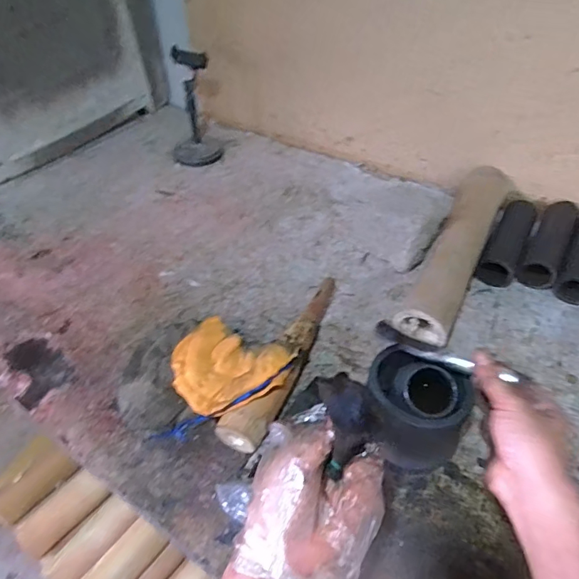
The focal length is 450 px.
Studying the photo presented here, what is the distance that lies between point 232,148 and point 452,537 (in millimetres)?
834

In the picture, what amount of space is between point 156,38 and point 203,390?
899 mm

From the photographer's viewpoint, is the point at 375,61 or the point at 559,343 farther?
the point at 375,61

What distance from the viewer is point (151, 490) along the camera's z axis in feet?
1.567

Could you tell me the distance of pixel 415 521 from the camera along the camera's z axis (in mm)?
453

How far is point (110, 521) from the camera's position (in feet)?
2.729

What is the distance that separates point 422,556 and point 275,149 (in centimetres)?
82.0

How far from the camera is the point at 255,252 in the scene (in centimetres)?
76.1

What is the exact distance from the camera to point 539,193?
2.507 ft

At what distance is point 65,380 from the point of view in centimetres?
58.1

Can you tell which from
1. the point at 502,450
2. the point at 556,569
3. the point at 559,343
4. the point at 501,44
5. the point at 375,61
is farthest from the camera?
the point at 375,61

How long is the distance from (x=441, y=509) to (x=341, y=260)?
0.397 m

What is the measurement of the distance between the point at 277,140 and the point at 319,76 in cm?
16.9

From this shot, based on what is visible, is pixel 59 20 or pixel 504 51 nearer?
pixel 504 51

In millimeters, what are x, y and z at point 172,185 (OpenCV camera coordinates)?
(-231, -205, 881)

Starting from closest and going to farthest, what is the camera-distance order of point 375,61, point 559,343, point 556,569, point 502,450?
1. point 556,569
2. point 502,450
3. point 559,343
4. point 375,61

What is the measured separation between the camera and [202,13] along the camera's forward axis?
92.5 centimetres

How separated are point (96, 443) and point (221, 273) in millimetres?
312

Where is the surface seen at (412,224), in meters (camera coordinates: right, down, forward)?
(0.181, -0.096, 0.654)

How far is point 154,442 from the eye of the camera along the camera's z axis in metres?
0.513

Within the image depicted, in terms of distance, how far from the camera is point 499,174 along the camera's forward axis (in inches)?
30.23

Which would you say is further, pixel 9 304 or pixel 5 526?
pixel 5 526

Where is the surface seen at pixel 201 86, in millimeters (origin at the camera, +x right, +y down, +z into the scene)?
(-201, -462, 1016)
